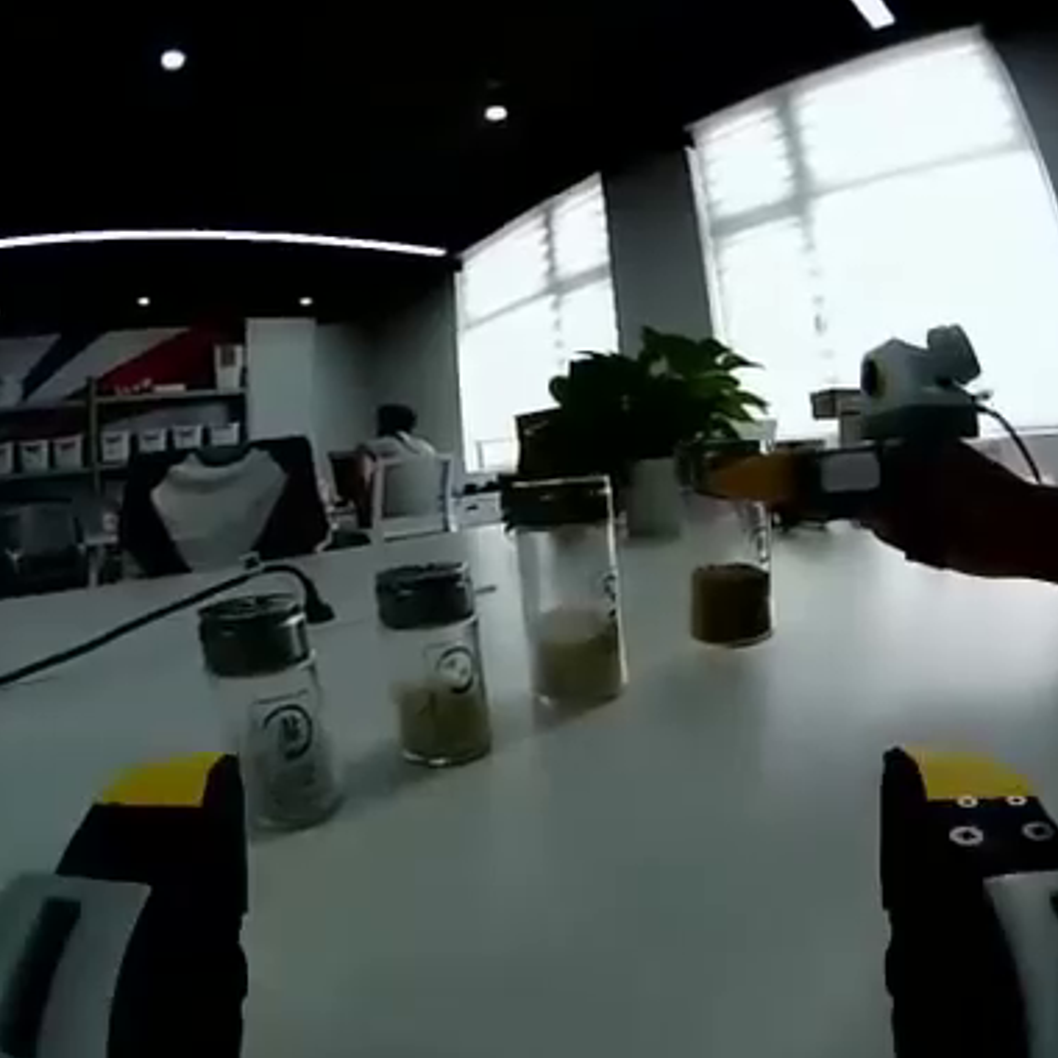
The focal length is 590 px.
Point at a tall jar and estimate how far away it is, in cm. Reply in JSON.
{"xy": [563, 527], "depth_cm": 29.7}
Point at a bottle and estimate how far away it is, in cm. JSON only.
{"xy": [432, 675], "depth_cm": 24.0}
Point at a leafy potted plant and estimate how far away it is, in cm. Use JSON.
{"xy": [625, 416], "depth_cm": 100.0}
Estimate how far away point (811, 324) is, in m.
2.347
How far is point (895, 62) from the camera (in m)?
1.748
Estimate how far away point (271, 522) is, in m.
1.081
